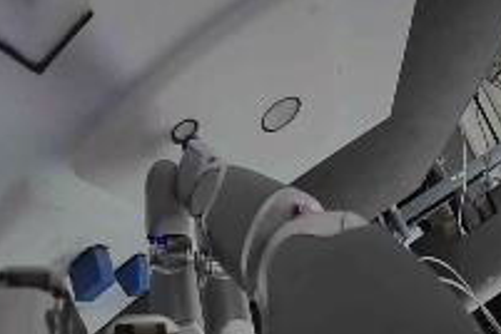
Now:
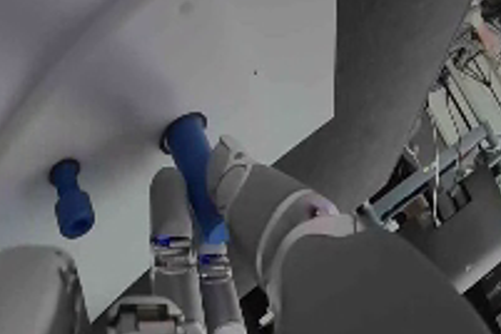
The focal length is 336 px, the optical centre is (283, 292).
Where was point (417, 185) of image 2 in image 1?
[444, 193]
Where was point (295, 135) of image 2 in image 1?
[357, 130]
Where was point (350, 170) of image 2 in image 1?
[391, 169]
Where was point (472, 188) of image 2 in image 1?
[498, 200]
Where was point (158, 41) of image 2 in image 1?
[284, 31]
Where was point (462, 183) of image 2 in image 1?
[488, 194]
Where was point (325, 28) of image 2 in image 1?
[399, 39]
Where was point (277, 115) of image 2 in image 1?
[349, 109]
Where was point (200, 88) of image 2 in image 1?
[302, 75]
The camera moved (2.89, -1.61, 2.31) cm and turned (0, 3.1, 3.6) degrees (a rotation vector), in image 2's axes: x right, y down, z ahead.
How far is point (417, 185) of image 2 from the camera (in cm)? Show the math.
In image 1: (444, 193)
Lens distortion: too large to triangulate
Depth ≈ 122.5 cm
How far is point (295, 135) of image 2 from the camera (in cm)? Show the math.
In image 1: (357, 130)
Lens distortion: too large to triangulate
Depth ≈ 21.9 cm
